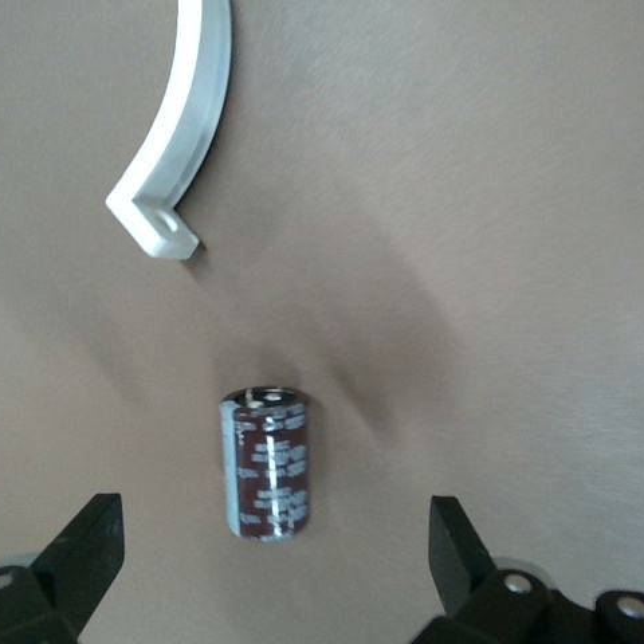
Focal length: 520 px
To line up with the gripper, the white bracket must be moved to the right in this image.
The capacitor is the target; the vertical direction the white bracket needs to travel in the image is down.
